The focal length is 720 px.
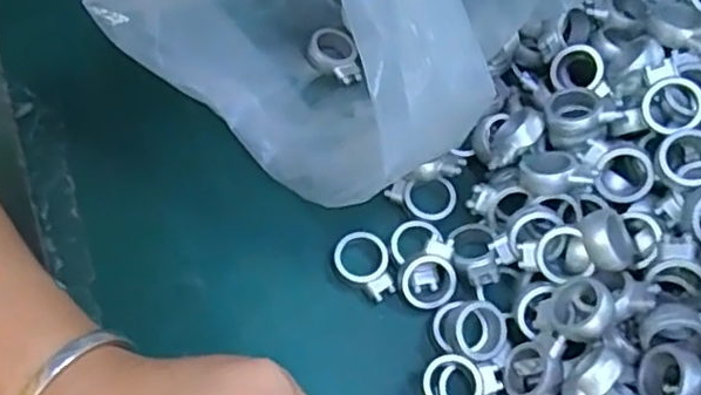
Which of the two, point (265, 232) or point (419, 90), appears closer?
point (419, 90)

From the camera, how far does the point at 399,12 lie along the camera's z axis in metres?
0.249

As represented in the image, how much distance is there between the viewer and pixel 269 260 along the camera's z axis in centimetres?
34.4

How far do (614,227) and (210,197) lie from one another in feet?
0.616

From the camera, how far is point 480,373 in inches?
12.07

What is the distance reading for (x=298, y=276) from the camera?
13.46 inches

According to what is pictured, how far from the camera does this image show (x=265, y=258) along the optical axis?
34.4 cm

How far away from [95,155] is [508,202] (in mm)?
206

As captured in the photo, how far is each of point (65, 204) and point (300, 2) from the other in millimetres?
158

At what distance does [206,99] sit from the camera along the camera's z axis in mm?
344

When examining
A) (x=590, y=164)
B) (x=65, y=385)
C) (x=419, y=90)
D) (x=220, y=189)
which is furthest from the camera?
(x=220, y=189)

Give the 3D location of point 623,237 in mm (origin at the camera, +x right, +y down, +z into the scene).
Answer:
(114, 17, 303)

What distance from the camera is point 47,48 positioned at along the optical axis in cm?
40.3

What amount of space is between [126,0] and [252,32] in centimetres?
7.2

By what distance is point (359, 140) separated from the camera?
34.2cm

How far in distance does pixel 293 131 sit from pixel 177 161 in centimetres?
6.2

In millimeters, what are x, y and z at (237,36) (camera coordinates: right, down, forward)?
(-56, -80, 359)

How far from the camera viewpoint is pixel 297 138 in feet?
1.151

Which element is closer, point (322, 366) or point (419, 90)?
point (419, 90)

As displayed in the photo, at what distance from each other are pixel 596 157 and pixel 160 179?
208 millimetres

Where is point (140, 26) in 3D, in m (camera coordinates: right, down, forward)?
(-0.094, -0.076, 0.323)

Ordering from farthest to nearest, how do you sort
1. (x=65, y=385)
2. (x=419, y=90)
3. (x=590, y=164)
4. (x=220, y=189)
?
(x=220, y=189)
(x=590, y=164)
(x=419, y=90)
(x=65, y=385)

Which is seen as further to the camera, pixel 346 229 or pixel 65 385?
pixel 346 229
